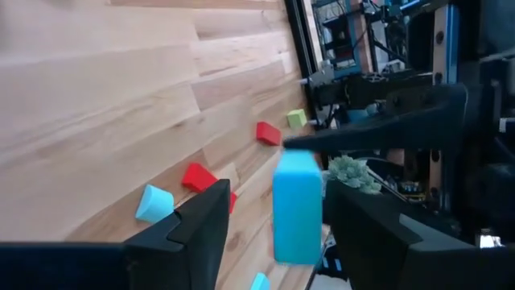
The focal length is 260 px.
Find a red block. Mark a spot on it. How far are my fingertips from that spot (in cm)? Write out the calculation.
Where the fingertips would meet: at (283, 193), depth ≈ 11.0 cm
Red block: at (199, 180), depth ≈ 32.5 cm
Forward = object depth − fingertip depth = 32.5 − 11.0 = 21.5 cm
Right of the fingertips ≈ -8.5 cm
Down from the fingertips ≈ 2.1 cm
Total distance = √(forward² + right² + down²) = √(21.5² + (-8.5)² + 2.1²) = 23.2 cm
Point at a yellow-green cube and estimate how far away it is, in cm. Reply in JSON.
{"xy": [298, 120], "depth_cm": 56.9}
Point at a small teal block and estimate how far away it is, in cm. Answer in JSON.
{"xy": [156, 202], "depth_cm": 27.0}
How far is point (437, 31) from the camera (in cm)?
15.1
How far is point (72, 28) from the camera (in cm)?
22.8
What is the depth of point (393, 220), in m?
0.071
